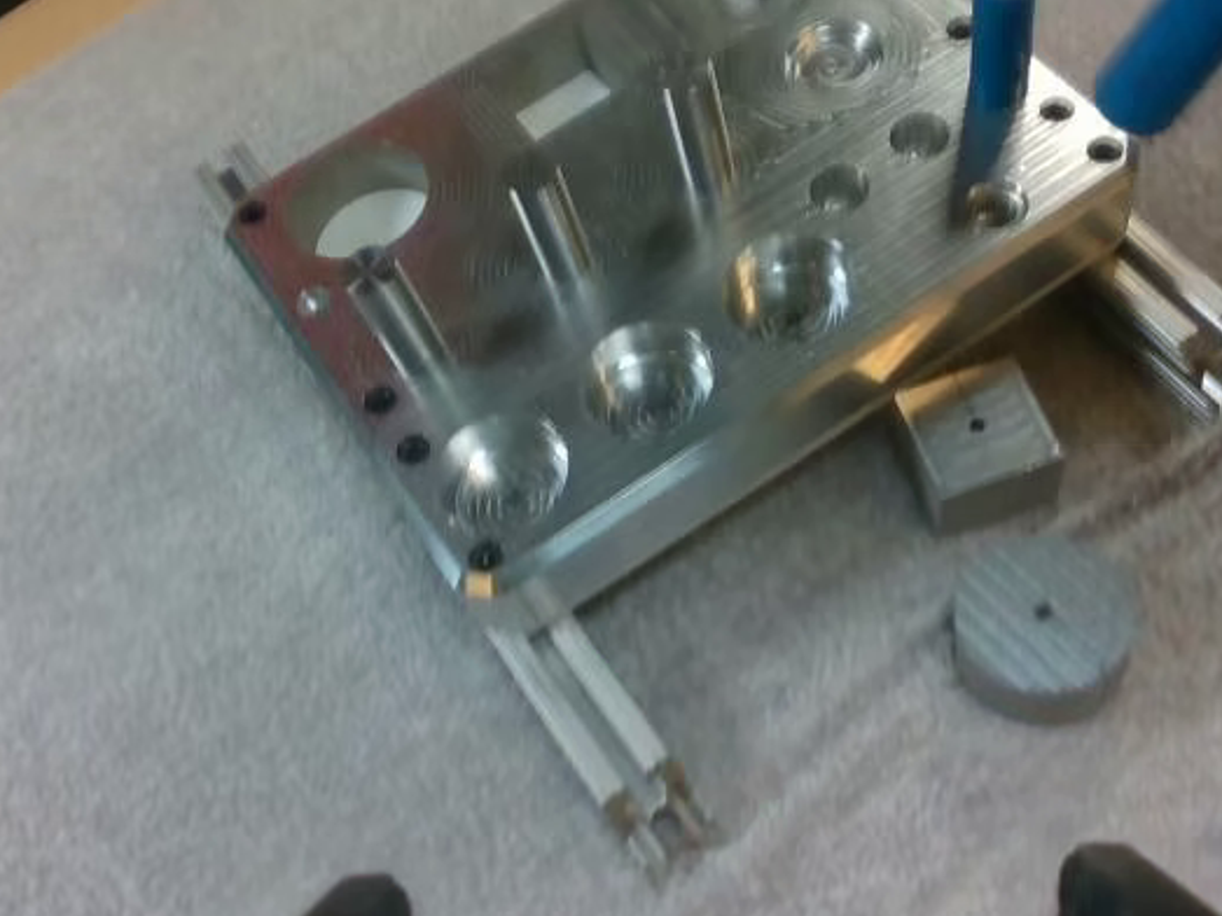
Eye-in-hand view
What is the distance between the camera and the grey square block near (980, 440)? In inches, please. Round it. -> 17 inches
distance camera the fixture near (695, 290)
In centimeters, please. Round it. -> 44 centimeters
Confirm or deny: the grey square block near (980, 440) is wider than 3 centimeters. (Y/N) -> Y
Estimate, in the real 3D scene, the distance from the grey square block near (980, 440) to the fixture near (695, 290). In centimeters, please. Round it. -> 10 centimeters
